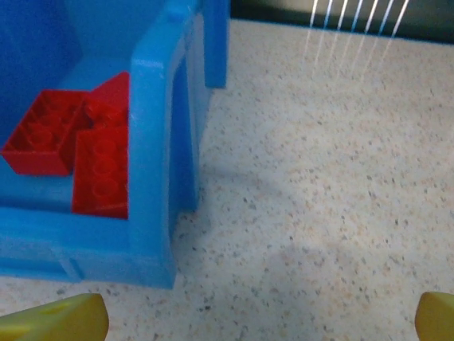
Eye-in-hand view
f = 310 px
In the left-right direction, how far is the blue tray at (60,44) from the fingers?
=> Left 160 mm.
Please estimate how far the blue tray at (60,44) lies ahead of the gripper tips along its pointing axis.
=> 209 mm.
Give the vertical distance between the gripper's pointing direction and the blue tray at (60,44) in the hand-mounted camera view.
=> Up 71 mm.
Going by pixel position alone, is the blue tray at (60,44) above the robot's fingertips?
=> Yes.
